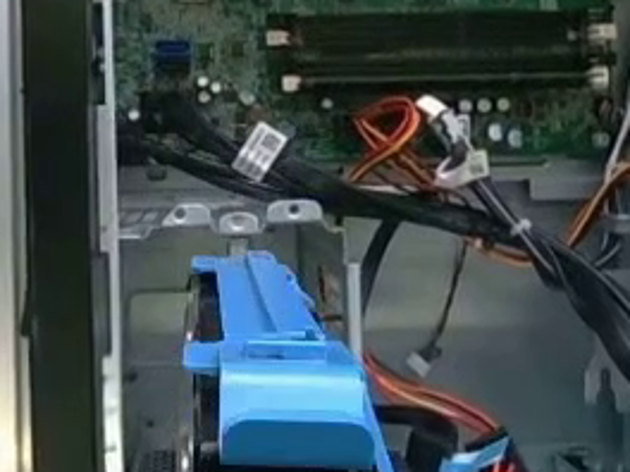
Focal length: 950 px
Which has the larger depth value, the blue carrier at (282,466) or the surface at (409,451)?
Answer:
surface at (409,451)
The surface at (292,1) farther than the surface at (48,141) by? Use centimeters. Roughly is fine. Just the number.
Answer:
16
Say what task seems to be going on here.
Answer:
Someone or something appears to be taking apart or servicing a desktop computer, perhaps removing or fitting a drive.
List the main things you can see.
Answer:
Blue plastic bracket, black cables, orange and red wires, green circuit board, memory slots, metal case, white connectors and labels.
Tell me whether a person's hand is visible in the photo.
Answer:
No, there is no hand in view.
